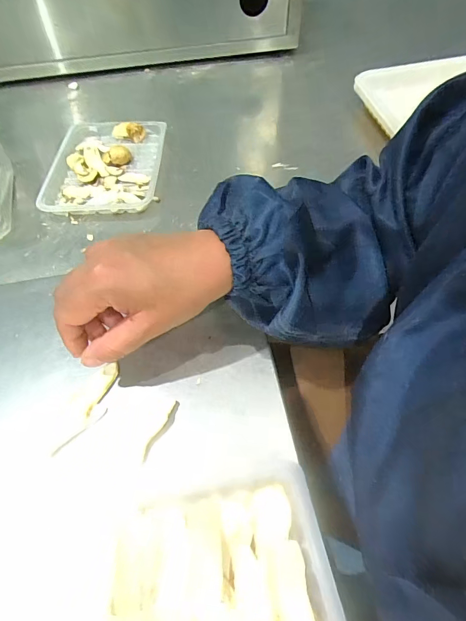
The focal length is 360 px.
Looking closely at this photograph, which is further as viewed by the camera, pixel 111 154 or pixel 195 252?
pixel 111 154

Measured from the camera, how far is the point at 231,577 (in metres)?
0.222

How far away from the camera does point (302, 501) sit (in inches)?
9.74

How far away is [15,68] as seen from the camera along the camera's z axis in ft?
1.938

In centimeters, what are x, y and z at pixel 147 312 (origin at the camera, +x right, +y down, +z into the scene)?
(-5.8, 0.1, 24.8)

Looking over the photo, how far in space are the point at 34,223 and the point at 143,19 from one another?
39.4 centimetres

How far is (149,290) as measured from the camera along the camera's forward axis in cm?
23.8

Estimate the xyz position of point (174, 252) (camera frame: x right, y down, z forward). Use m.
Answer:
(-0.039, -0.039, 0.247)

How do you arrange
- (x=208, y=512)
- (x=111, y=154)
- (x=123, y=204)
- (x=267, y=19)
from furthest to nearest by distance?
(x=267, y=19) > (x=111, y=154) > (x=123, y=204) > (x=208, y=512)

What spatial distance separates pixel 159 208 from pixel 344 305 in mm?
252

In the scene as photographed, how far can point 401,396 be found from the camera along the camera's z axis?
0.731ft

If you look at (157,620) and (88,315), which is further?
(88,315)

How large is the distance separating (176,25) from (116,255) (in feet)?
1.789

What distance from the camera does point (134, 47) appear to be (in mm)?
598

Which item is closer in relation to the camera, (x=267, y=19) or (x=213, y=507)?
(x=213, y=507)

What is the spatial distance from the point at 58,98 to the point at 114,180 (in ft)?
1.086

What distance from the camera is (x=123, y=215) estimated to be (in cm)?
42.6

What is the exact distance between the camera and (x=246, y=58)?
0.639 m

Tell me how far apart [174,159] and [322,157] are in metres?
0.195

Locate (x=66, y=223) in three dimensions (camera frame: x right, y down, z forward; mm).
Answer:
(-194, -101, 424)

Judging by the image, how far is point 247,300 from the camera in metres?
0.285

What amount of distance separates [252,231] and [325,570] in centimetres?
22.0

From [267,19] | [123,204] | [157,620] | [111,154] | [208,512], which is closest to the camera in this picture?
[157,620]
